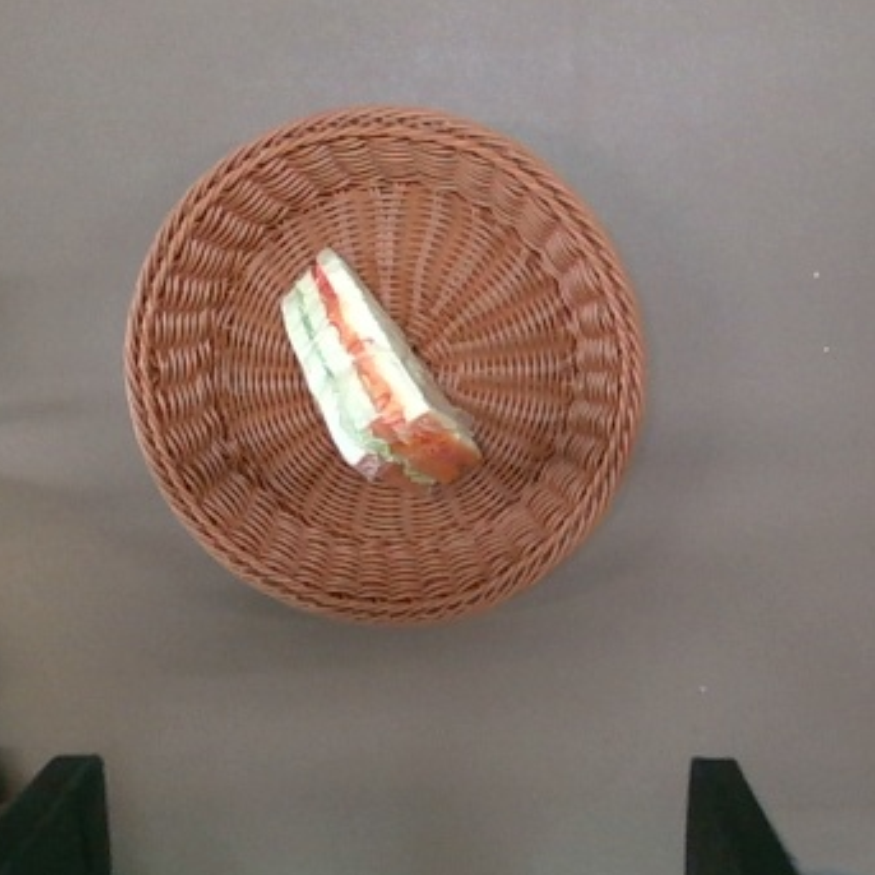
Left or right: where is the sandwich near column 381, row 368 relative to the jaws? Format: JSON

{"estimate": "left"}

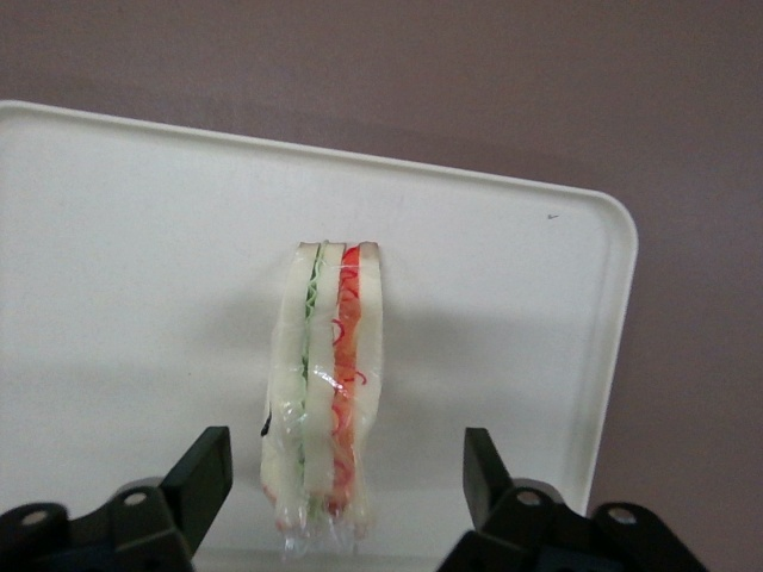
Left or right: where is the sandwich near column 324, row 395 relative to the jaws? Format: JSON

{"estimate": "left"}

